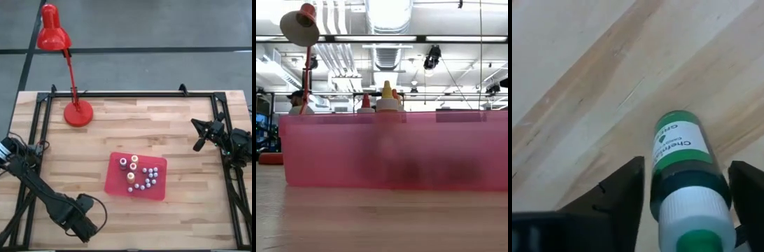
TCP aim correction toward the green food coloring bottle near x=679, y=151 = left 0.01 meters, then up 0.01 meters
